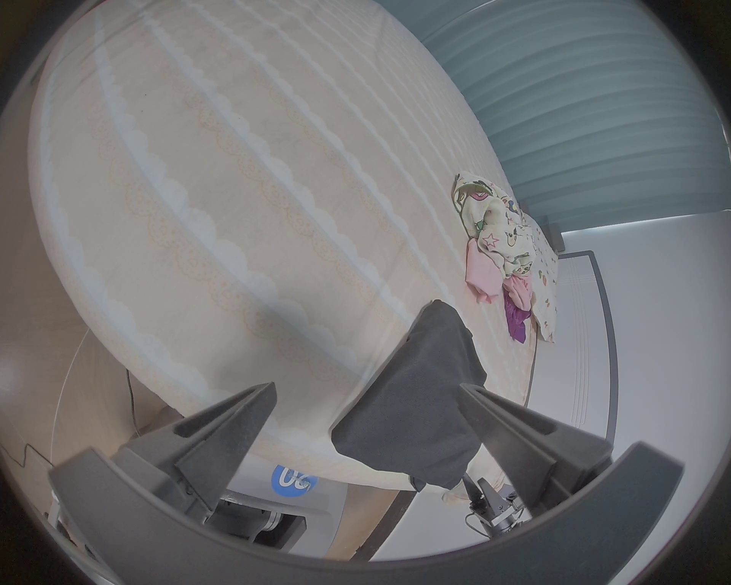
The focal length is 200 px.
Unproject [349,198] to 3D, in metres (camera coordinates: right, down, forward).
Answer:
(-0.013, -0.089, 0.177)

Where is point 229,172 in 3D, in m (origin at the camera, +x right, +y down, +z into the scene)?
(-0.096, -0.086, 0.111)

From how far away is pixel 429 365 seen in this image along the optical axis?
19.5 centimetres

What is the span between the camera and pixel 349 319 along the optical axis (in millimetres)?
167

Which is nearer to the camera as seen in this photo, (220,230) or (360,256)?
(220,230)

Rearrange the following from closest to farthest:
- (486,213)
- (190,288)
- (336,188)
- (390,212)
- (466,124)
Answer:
(190,288) → (336,188) → (390,212) → (486,213) → (466,124)

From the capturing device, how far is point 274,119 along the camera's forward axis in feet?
0.43

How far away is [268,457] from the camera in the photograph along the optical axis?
4.54 inches

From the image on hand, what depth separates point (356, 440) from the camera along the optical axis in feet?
0.47

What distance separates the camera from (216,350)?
0.336ft

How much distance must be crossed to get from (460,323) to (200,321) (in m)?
0.27

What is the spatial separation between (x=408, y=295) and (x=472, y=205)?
0.23 metres

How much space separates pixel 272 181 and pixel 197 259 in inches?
3.12

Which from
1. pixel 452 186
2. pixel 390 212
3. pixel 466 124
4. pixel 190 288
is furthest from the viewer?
pixel 466 124

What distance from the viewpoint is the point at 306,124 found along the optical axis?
151mm

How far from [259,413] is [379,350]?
0.12 metres

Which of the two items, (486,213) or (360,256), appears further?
(486,213)

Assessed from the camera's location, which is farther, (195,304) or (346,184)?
(346,184)

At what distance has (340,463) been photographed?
15.0 cm

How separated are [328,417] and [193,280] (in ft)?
0.46

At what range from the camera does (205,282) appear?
102 mm

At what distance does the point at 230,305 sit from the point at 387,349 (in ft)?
0.47

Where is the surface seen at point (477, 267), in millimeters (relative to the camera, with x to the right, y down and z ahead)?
(198, -45, 316)
